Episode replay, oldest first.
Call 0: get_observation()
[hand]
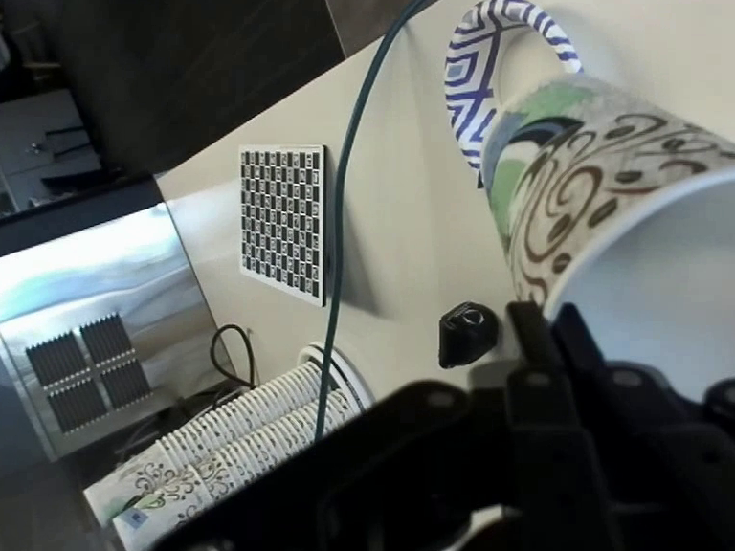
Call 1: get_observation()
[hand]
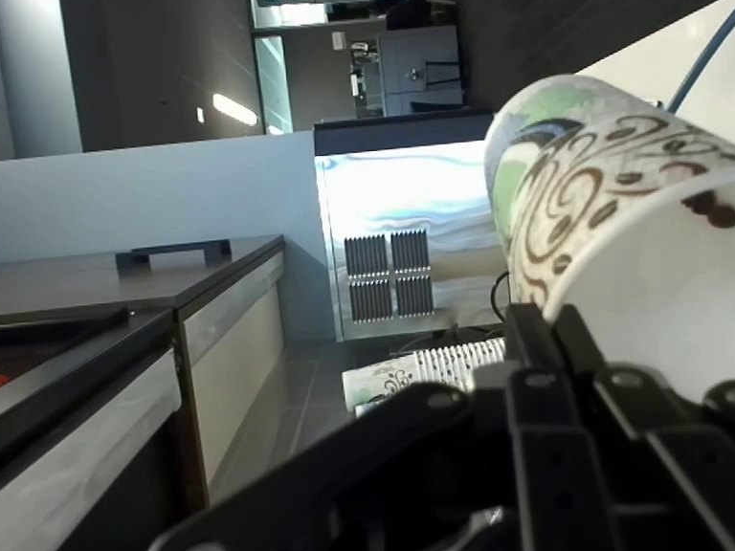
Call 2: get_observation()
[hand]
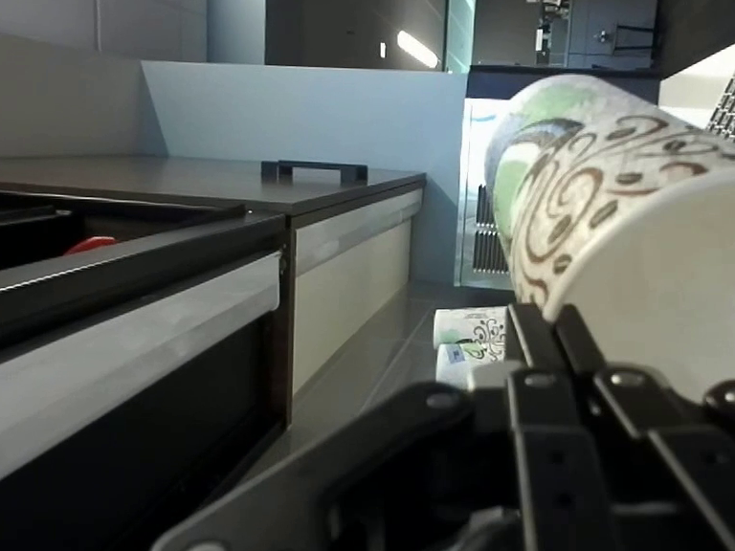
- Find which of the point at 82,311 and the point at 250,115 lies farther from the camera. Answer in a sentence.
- In this photo, of the point at 82,311 and the point at 250,115, the more distant one is the point at 250,115.
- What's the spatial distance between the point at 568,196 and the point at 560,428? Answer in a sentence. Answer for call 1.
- The Euclidean distance from the point at 568,196 to the point at 560,428 measures 8 cm.
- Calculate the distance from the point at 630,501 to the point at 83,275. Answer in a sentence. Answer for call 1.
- A straight line from the point at 630,501 to the point at 83,275 would be 158 cm long.
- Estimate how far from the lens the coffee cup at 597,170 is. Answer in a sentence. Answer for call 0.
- In camera coordinates, the coffee cup at 597,170 has a depth of 17 cm.
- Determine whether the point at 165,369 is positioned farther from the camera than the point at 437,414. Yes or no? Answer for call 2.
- Yes
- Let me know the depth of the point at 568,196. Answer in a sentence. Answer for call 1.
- The point at 568,196 is at a depth of 17 cm.
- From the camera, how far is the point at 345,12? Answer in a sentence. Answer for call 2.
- The z-distance from the camera to the point at 345,12 is 453 cm.
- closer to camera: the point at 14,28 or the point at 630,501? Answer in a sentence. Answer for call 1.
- From the camera's viewpoint, the closer of the point at 14,28 and the point at 630,501 is the point at 630,501.
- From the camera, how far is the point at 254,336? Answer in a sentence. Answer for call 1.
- By my estimate, the point at 254,336 is 185 cm from the camera.
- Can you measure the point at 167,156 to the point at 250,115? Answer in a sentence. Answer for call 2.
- Measured point to point, the point at 167,156 and the point at 250,115 are 30 cm apart.
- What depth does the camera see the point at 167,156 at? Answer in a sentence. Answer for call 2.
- Relative to the camera, the point at 167,156 sits at a depth of 238 cm.
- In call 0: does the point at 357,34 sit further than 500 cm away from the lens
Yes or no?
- No
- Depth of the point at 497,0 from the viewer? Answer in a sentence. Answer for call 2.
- The camera is separated from the point at 497,0 by 649 cm.
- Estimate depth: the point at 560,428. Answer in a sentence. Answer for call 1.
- The point at 560,428 appears at a camera distance of 11 cm.
